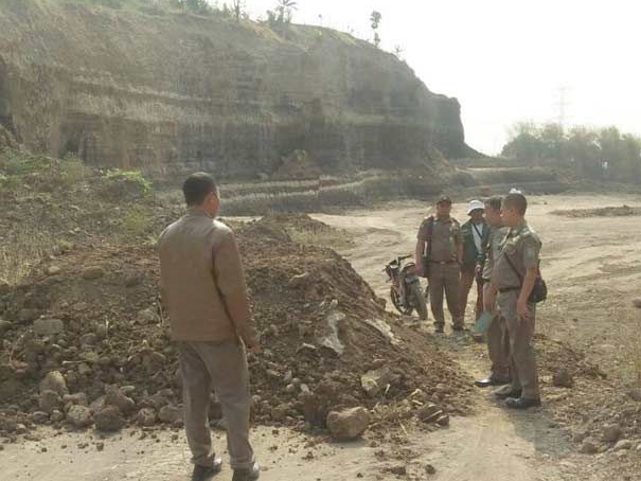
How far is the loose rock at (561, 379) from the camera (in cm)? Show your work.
Edges: (552, 378), (573, 378)
Actual span ≈ 17.0 cm
Span in pixels = 573 − 552 = 21 px
Focal length ≈ 740 px
Distance from the camera = focal length × actual span / span in pixels = 740 × 17.0 / 21 = 599.0 cm
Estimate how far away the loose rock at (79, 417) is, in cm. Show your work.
Edges: (65, 416), (92, 416)
Actual span ≈ 17.7 cm
Span in pixels = 92 − 65 = 27 px
Distance from the camera = focal length × actual span / span in pixels = 740 × 17.7 / 27 = 485.1 cm
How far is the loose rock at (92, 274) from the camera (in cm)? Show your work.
Edges: (82, 275), (104, 271)
Actual span ≈ 19.5 cm
Span in pixels = √((104 − 82)² + (275 − 271)²) = 22 px
Distance from the camera = focal length × actual span / span in pixels = 740 × 19.5 / 22 = 655.9 cm
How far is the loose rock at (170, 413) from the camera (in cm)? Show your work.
Edges: (157, 414), (183, 414)
Actual span ≈ 17.2 cm
Span in pixels = 183 − 157 = 26 px
Distance from the camera = focal length × actual span / span in pixels = 740 × 17.2 / 26 = 489.5 cm
